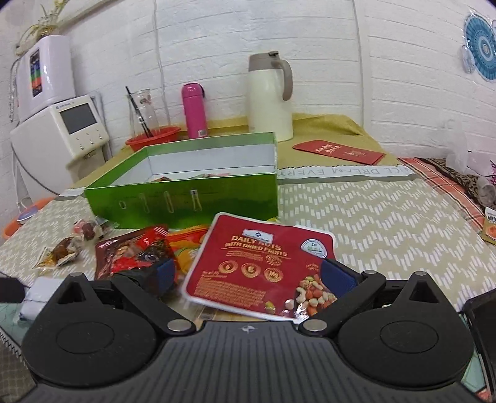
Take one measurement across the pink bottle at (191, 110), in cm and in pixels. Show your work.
Real span ≈ 6.5 cm
Endpoints: (183, 111), (205, 109)
Span in pixels = √((205 - 183)² + (111 - 109)²) = 22 px
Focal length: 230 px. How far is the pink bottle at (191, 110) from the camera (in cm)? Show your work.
Depth = focal length × real span / span in pixels = 230 × 6.5 / 22 = 68.0 cm
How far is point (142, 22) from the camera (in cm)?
56.7
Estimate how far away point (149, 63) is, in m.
0.647
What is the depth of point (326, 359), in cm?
4.2
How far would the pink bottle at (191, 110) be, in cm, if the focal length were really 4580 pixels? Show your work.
Depth = focal length × real span / span in pixels = 4580 × 6.5 / 22 = 1353.2 cm
